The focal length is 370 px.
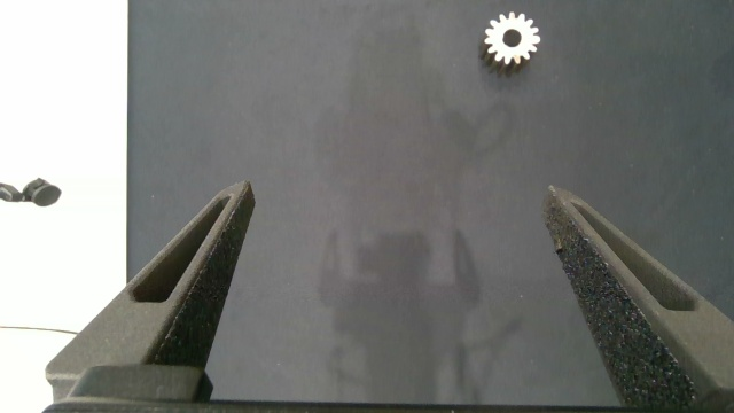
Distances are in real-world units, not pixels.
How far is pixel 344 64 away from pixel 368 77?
25mm

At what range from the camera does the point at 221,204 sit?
108 mm

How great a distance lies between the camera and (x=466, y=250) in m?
0.314

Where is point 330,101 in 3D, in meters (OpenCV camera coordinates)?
(-0.032, -0.093, 0.330)

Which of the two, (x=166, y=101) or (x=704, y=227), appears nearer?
(x=704, y=227)

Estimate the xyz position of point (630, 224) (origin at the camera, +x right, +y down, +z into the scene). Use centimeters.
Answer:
(21.6, 1.5, 30.2)

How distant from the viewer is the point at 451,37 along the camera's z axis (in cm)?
32.2

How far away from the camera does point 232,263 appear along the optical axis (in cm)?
10.4

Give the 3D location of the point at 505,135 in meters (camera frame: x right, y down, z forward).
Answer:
(0.117, -0.059, 0.314)

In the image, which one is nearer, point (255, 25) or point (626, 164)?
point (626, 164)

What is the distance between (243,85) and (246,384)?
269 mm

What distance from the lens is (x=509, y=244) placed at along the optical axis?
31.1 cm

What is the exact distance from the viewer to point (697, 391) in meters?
0.064

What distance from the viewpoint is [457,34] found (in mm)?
321

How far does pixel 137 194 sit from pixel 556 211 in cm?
35.5

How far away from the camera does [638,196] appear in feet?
0.992

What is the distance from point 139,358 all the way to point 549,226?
0.115m

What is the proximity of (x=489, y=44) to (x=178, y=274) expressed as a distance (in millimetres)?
290

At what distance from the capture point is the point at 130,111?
0.347m

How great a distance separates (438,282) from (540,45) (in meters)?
0.220
